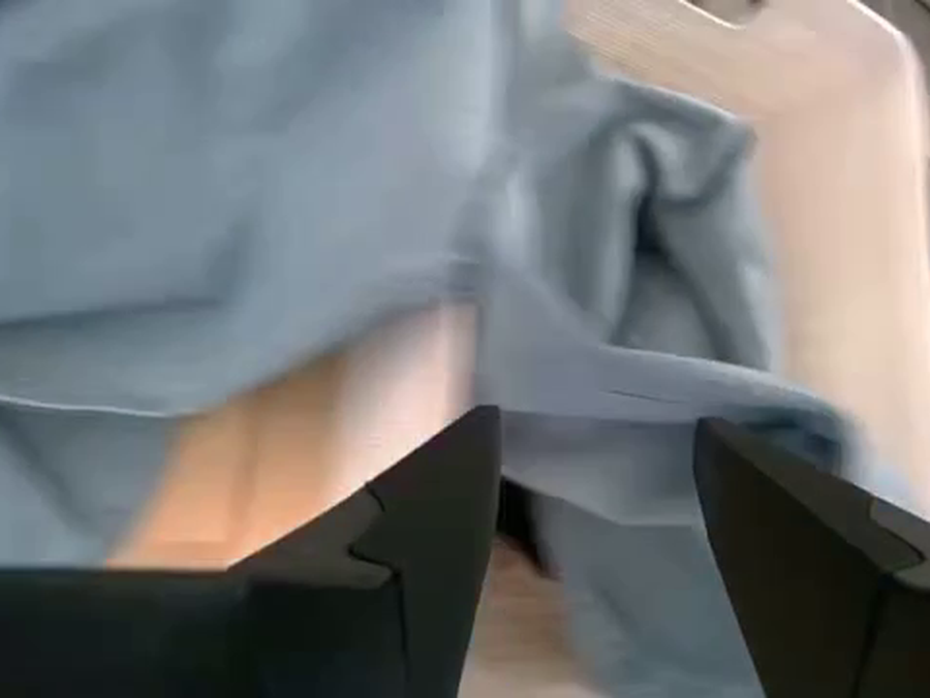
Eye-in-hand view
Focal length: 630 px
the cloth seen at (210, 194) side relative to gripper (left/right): left
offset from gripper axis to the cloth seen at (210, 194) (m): left 0.167, then up 0.020
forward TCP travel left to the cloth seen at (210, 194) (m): 0.212
